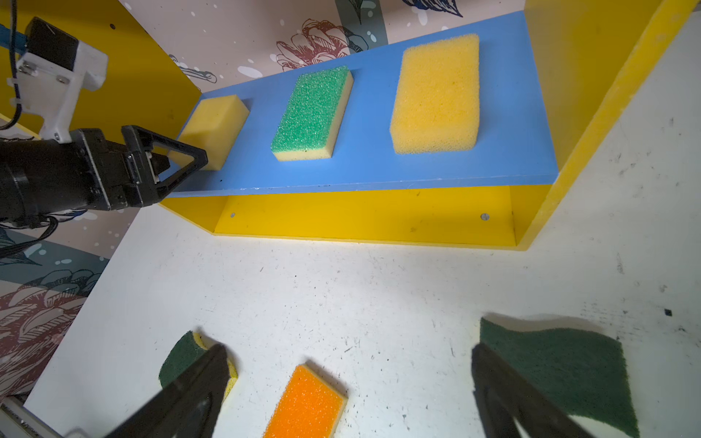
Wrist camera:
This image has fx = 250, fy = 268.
If the robot finishes with the green-topped sponge @ (307,131) and moves on to the wavy dark-green-on-yellow sponge @ (570,362), is its sideways motion in the image to the left or right?
a) right
b) left
a)

With a dark bar growing down from the image's top, would the green-topped sponge @ (307,131) stay uncovered longer than the orange-topped sponge @ (310,406)?
a) yes
b) no
b)

With the camera held level facing north, which way from centre lies the wavy dark-green-on-yellow sponge @ (570,362), west or east?
a) west
b) east
b)

Trimming the picture strip by strip from its top, does the green-topped sponge @ (307,131) survive longer than the wavy dark-green-on-yellow sponge @ (570,362)?
a) no
b) yes
a)

